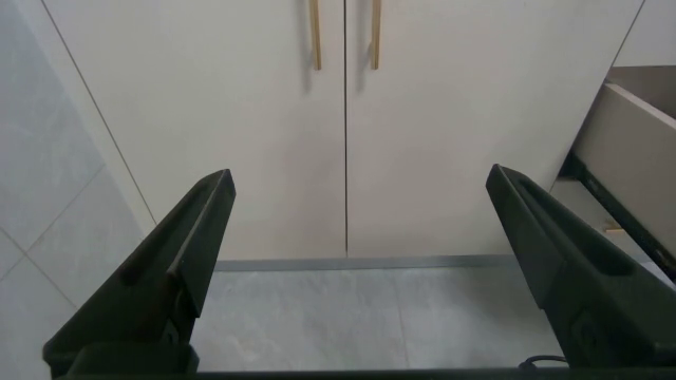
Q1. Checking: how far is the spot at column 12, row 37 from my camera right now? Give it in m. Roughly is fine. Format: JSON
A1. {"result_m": 0.41}

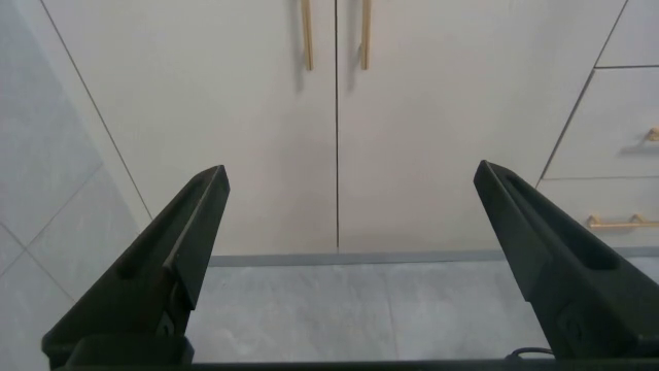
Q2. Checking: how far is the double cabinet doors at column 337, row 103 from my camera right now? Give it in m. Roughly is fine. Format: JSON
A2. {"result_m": 0.52}

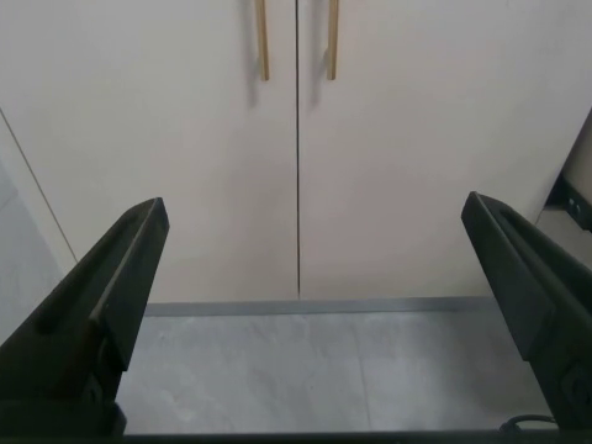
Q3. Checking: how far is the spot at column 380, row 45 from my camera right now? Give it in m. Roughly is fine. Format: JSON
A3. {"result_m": 0.46}

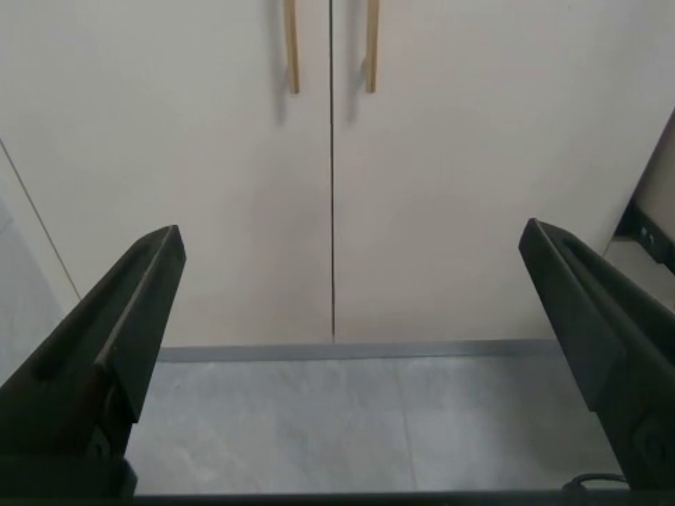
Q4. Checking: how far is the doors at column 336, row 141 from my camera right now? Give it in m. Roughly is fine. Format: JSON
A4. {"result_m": 0.52}

